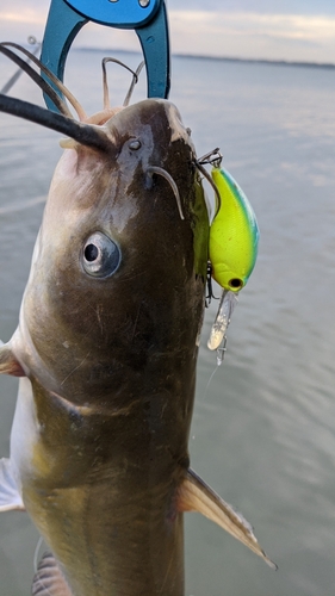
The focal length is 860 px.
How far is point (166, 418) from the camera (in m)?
0.386
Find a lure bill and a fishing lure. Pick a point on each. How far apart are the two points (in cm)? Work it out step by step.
Lure bill: at (222, 324), depth ≈ 38.4 cm
Fishing lure: at (229, 250), depth ≈ 36.8 cm
Offset across the image ≈ 3.2 cm
Depth offset = 38.4 - 36.8 = 1.6 cm
Total distance = √(offset across the image² + depth offset²) = √(3.2² + 1.6²) = 3.6 cm
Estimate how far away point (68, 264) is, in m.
0.349
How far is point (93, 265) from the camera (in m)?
0.344
